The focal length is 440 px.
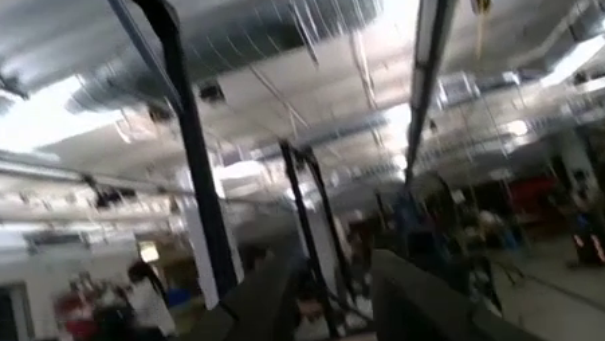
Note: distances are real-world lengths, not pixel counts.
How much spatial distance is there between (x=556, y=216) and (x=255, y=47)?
4.76 m

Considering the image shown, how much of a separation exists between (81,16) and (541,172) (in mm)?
5617

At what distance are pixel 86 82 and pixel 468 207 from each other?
4.67 m

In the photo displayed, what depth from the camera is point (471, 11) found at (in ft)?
11.76

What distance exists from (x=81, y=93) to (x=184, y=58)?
218.7cm

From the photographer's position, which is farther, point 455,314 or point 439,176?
point 439,176

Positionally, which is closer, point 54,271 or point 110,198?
point 54,271

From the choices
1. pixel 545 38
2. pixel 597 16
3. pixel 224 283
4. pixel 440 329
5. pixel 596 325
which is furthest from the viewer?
pixel 545 38

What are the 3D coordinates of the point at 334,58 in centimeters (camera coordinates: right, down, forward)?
(26.5, -92.4, 367.6)

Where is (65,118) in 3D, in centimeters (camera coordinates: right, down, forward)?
(-163.7, -35.5, 299.2)

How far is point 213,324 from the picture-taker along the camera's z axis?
0.07 m

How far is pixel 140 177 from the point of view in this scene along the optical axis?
16.019ft

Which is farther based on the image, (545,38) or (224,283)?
(545,38)

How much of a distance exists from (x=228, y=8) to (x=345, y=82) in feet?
6.37

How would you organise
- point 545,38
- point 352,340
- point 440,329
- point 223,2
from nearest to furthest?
point 440,329 < point 352,340 < point 223,2 < point 545,38

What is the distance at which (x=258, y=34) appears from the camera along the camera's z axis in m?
2.62

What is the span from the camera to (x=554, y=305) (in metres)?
4.34

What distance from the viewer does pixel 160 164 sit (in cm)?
478.2

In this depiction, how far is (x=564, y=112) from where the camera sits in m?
5.80

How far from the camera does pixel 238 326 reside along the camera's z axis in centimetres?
6.5

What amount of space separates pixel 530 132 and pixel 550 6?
98.92 inches

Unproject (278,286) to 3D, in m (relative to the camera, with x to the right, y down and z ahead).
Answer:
(-0.005, 0.022, 0.081)

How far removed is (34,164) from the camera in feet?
12.04
